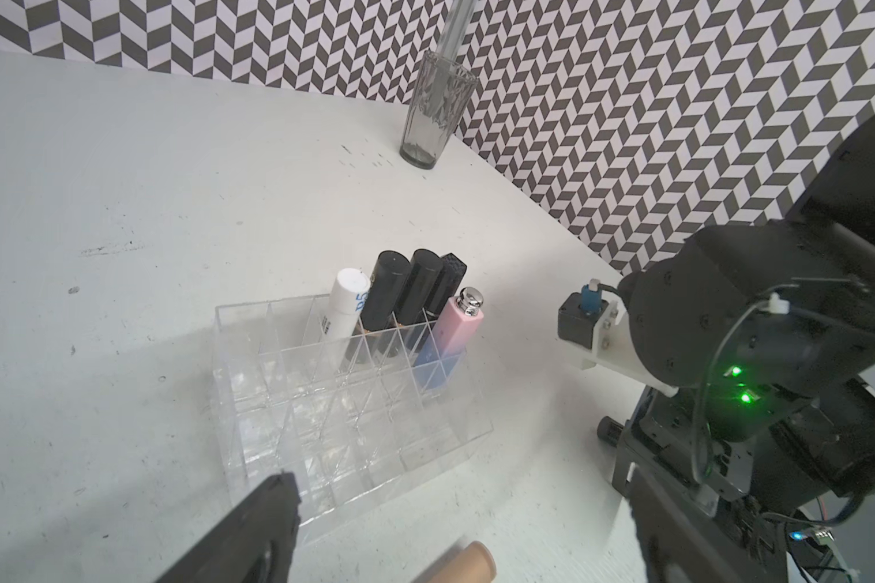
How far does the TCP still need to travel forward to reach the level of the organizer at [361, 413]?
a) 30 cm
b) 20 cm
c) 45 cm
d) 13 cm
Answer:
d
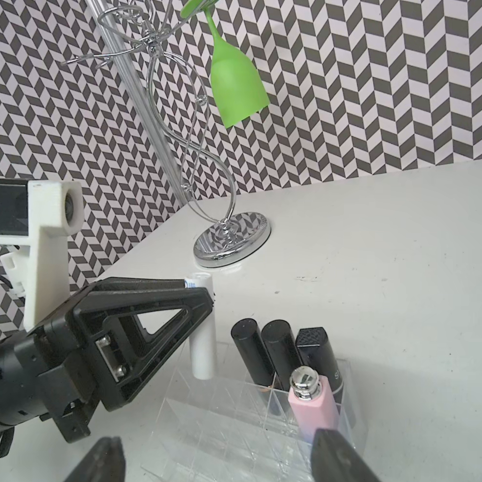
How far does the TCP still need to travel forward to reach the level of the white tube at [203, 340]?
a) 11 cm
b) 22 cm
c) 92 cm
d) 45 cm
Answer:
a
